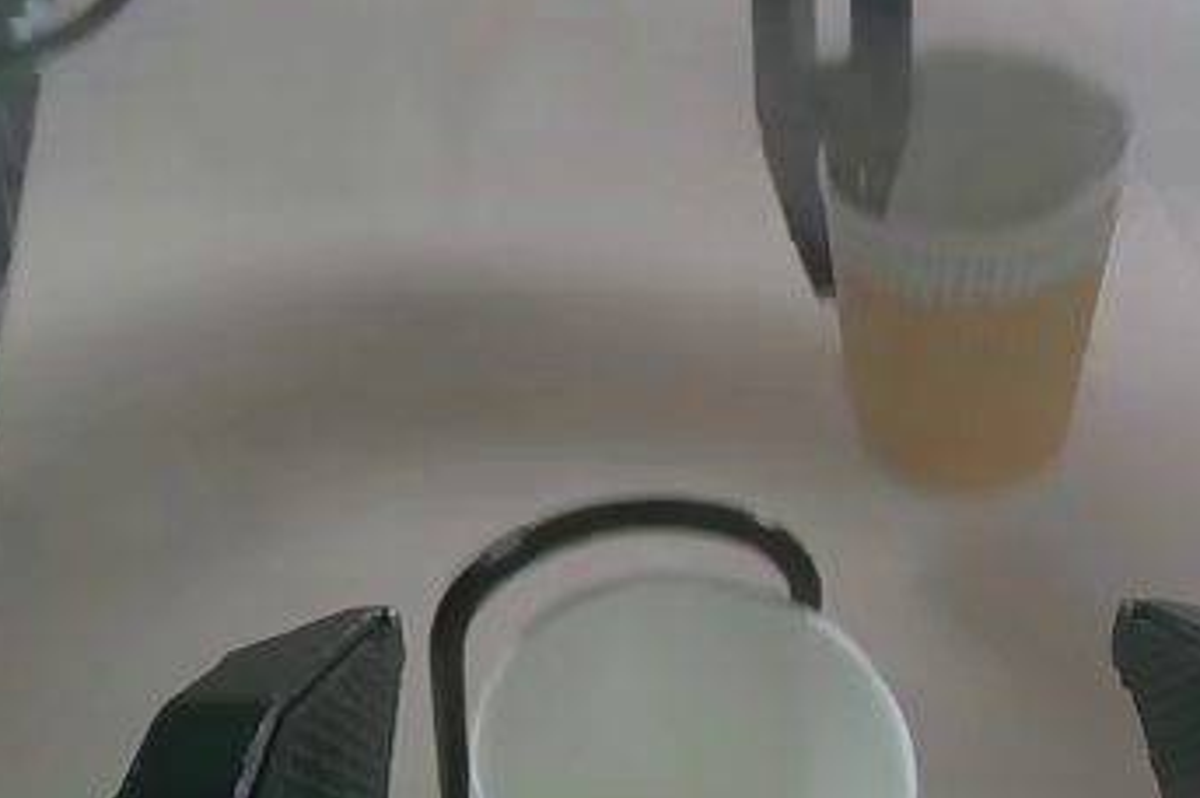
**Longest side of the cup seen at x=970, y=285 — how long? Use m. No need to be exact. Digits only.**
0.10

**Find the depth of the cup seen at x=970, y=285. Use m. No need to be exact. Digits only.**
0.29

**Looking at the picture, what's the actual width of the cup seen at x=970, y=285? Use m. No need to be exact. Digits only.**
0.06

